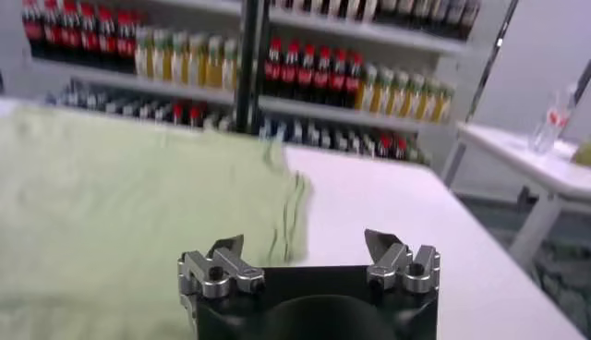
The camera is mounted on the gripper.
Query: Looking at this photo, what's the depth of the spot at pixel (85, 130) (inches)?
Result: roughly 22.6 in
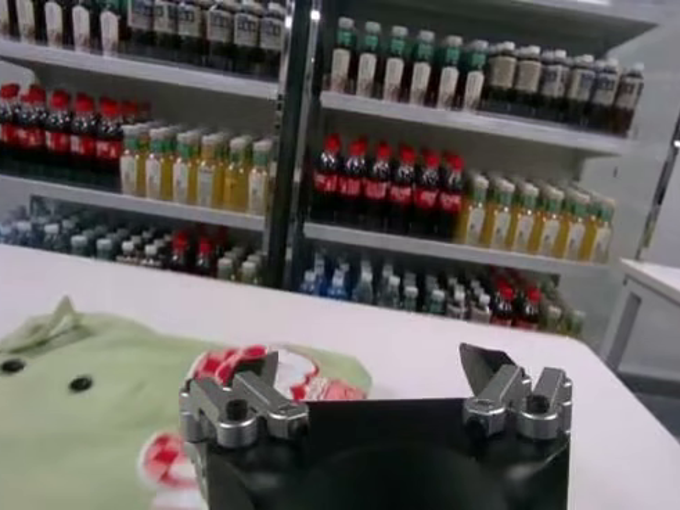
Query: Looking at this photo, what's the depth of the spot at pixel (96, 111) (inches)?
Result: roughly 51.0 in
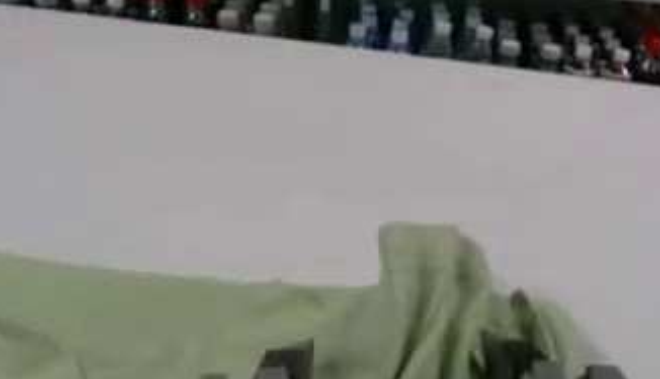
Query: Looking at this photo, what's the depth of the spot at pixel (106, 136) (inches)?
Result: roughly 16.7 in
